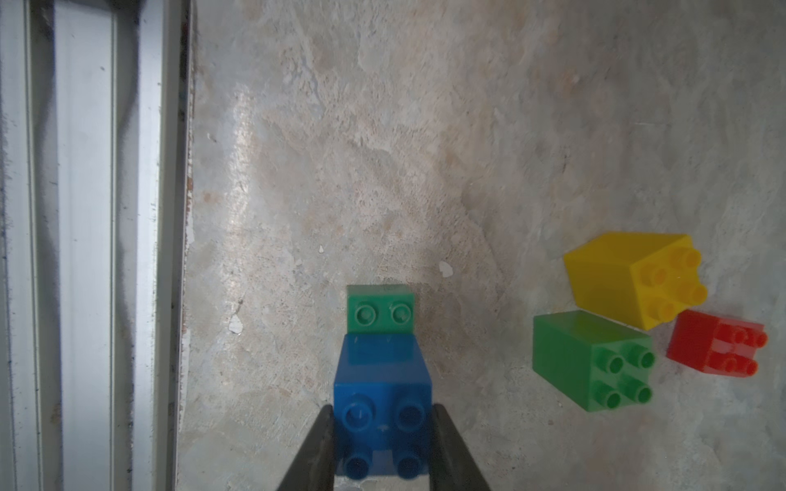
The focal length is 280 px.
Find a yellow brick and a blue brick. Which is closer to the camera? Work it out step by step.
Yellow brick: at (631, 271), depth ≈ 12.3 cm
Blue brick: at (383, 381), depth ≈ 8.7 cm
Comparison: 8.7 < 12.3
Closer: blue brick
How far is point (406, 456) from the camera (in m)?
0.084
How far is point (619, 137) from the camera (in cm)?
15.3
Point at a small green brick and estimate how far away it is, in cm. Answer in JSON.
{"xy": [593, 356], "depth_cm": 12.7}
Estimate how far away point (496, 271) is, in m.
0.153
